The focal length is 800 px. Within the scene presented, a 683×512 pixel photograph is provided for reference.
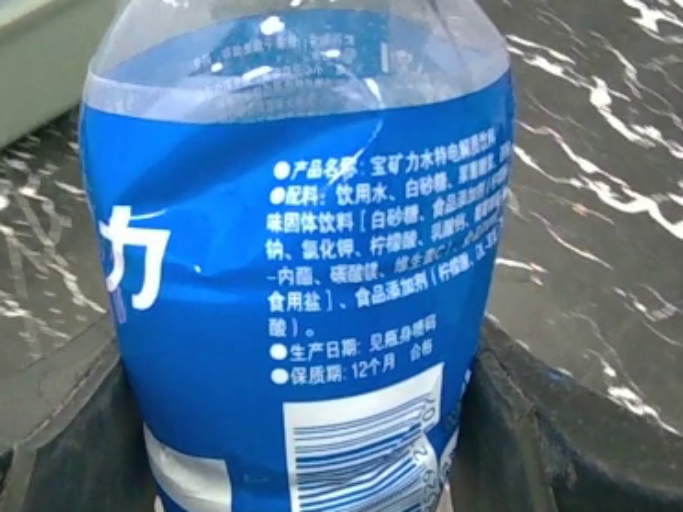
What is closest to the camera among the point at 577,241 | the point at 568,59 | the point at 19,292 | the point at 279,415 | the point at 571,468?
the point at 571,468

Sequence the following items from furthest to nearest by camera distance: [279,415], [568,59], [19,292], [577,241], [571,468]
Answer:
[568,59] > [577,241] > [19,292] > [279,415] > [571,468]

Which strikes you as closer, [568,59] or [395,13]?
[395,13]

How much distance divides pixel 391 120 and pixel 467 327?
0.032 m

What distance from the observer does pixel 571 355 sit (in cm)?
43.1

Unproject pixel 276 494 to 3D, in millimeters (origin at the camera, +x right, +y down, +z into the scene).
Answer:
(-8, 29, 100)

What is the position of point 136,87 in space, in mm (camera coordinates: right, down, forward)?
(-23, -19, 88)

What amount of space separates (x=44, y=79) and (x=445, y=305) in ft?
1.299

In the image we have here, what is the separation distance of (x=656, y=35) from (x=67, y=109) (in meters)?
0.393

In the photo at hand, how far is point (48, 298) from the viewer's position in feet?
1.395

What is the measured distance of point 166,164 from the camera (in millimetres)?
87

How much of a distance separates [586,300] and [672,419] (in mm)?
75

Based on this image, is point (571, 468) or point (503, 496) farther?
point (503, 496)

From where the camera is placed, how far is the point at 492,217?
99 millimetres

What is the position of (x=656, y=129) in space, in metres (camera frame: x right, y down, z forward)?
(0.199, -0.081, 0.504)

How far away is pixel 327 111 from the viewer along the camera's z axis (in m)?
0.084

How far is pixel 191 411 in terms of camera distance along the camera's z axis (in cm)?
9.8

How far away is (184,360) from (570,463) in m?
0.045

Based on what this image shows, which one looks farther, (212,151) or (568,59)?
(568,59)

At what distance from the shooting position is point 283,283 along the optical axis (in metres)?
0.088

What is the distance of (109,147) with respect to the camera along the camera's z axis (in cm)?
9.1

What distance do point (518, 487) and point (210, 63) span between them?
0.192 ft

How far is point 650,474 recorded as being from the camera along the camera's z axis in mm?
67
